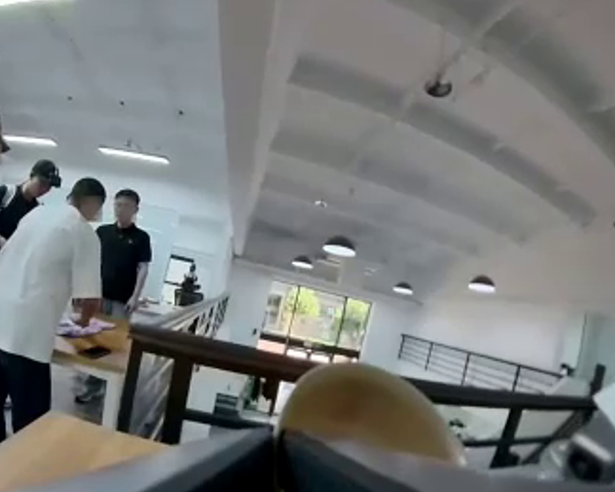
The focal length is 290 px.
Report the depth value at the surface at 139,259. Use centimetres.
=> 204.9 centimetres
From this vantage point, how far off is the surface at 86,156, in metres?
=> 4.738 metres
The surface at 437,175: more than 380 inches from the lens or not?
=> Nope
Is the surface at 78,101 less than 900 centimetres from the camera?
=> Yep
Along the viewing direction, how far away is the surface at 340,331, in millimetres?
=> 7696 millimetres
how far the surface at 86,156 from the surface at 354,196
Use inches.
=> 218.1 inches
